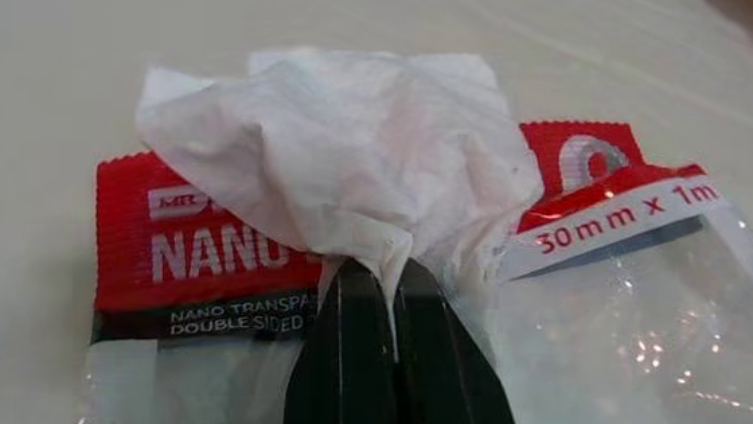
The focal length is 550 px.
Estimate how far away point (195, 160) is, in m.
0.109
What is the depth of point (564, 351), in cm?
10.7
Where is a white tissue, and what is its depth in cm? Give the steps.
Location: (382, 160)
Endpoints: (173, 168), (539, 179)
Size in the image = sqrt((539 - 173)^2 + (179 - 168)^2) = 366 px
Actual size ≈ 7.6 cm
Distance from the camera = focal length * actual size / size in the image = 550 * 7.6 / 366 = 11.4 cm
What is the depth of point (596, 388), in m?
0.106
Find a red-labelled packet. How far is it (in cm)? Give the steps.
Location: (186, 269)
Endpoints: (97, 246), (295, 251)
Size in the image = sqrt((295 - 97)^2 + (251 - 246)^2) = 198 px
Actual size ≈ 3.9 cm
Distance from the camera = focal length * actual size / size in the image = 550 * 3.9 / 198 = 10.8 cm
